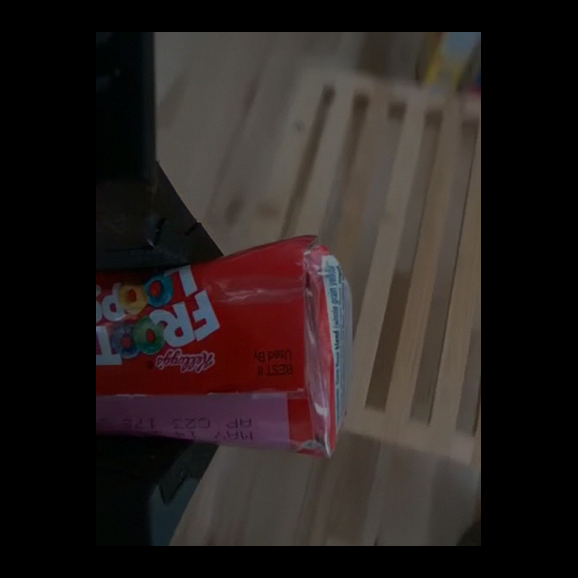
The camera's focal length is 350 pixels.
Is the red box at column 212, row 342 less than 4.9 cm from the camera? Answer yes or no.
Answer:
No
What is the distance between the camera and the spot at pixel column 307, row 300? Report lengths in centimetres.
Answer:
The depth is 7 cm.
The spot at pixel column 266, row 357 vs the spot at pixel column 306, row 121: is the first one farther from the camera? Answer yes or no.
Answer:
No
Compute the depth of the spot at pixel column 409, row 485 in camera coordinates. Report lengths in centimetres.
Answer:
Depth: 33 cm.
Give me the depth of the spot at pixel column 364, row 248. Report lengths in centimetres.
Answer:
Estimated at 23 cm.
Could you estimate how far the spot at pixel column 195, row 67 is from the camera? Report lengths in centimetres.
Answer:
51 cm.
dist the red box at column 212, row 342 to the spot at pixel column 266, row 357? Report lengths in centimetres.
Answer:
About 1 cm.
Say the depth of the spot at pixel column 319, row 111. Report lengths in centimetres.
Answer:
The camera is 27 cm from the spot at pixel column 319, row 111.
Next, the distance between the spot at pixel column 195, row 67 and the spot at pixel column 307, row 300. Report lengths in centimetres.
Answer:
Best guess: 55 cm.
